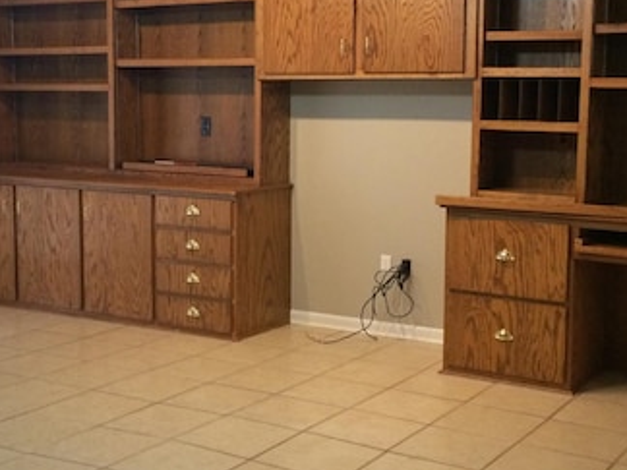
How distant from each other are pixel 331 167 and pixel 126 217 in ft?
4.00

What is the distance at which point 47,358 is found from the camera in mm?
4950

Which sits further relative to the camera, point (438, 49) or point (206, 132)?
point (206, 132)

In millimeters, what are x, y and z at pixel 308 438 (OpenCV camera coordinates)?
(-20, 796, 3857)

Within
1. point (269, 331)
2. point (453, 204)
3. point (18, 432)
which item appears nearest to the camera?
point (18, 432)

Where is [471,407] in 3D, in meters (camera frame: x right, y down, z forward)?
(0.68, 0.75, 4.27)

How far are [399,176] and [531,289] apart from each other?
3.79ft

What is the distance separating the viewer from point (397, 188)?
5.36m

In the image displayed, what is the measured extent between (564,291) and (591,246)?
24 cm

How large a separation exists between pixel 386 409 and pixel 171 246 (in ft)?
5.92

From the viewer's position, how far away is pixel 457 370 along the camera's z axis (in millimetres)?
4727

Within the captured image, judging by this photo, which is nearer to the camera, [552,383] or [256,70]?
[552,383]

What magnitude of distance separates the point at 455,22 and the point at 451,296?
134 centimetres

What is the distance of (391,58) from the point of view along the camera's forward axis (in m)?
4.93

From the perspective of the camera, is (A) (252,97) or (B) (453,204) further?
(A) (252,97)

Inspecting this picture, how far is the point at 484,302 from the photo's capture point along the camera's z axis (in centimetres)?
461

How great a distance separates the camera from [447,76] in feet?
15.8

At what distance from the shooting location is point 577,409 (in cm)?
427

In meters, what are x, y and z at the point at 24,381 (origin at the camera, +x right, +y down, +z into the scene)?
(-1.35, 0.69, 4.55)

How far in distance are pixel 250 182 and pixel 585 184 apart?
1898 mm

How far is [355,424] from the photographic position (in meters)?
4.02

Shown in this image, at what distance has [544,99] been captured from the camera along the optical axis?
469 centimetres

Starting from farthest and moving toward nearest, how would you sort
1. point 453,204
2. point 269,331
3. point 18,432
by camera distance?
point 269,331
point 453,204
point 18,432
